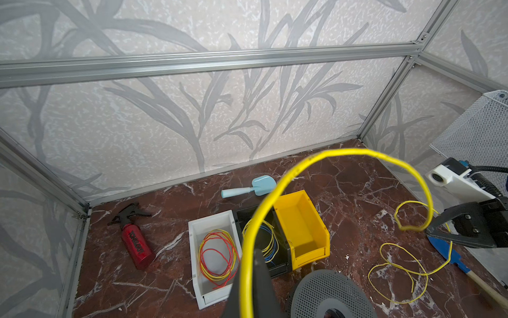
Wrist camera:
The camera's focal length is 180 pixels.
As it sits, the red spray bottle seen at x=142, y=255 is 4.6 cm tall.
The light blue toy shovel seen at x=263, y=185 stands 3.3 cm high.
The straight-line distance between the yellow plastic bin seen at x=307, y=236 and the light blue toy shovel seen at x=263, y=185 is 21.4 cm.
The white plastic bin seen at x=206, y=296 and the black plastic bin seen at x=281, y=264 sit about 19.6 cm from each other.
